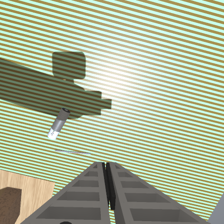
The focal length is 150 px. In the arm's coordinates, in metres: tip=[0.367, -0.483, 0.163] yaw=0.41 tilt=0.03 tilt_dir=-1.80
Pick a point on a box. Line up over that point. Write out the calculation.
Box: pixel (5, 207)
Where the gripper would land: (98, 105)
Error right in the picture ≈ -0.196 m
Error up in the picture ≈ -0.219 m
Picture right, in the arm's axes = (cos(yaw), sin(yaw)) = (cos(0.41), sin(0.41)) = (0.917, 0.399)
Picture up, in the arm's axes = (-sin(yaw), cos(yaw)) = (-0.399, 0.917)
Move = error right × picture right + error up × picture up = -0.196 × (0.917, 0.399) + (-0.219) × (-0.399, 0.917) = (-0.092, -0.279) m
Goal = tip + move = (0.367, -0.483) + (-0.092, -0.279) = (0.275, -0.762) m
Distance to move = √((-0.092)² + (-0.279)²) = 0.294 m
Lined up already (within 0.02 m)? 0.294 ≥ 0.02, so no
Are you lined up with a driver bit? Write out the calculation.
Driver bit: pixel (72, 152)
Where the gripper would land: (98, 105)
Error right in the picture ≈ -0.057 m
Error up in the picture ≈ -0.113 m
Picture right, in the arm's axes = (cos(yaw), sin(yaw)) = (cos(0.41), sin(0.41)) = (0.917, 0.399)
Picture up, in the arm's axes = (-sin(yaw), cos(yaw)) = (-0.399, 0.917)
Move = error right × picture right + error up × picture up = -0.057 × (0.917, 0.399) + (-0.113) × (-0.399, 0.917) = (-0.007, -0.126) m
Goal = tip + move = (0.367, -0.483) + (-0.007, -0.126) = (0.360, -0.609) m
Distance to move = √((-0.007)² + (-0.126)²) = 0.126 m
Lined up (within 0.02 m)? 0.126 ≥ 0.02, so no
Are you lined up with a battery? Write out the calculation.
Battery: pixel (58, 123)
Where the gripper would land: (98, 105)
Error right in the picture ≈ -0.082 m
Error up in the picture ≈ -0.038 m
Picture right, in the arm's axes = (cos(yaw), sin(yaw)) = (cos(0.41), sin(0.41)) = (0.917, 0.399)
Picture up, in the arm's axes = (-sin(yaw), cos(yaw)) = (-0.399, 0.917)
Move = error right × picture right + error up × picture up = -0.082 × (0.917, 0.399) + (-0.038) × (-0.399, 0.917) = (-0.060, -0.068) m
Goal = tip + move = (0.367, -0.483) + (-0.060, -0.068) = (0.307, -0.551) m
Distance to move = √((-0.060)² + (-0.068)²) = 0.091 m
Lined up (within 0.02 m)? 0.091 ≥ 0.02, so no
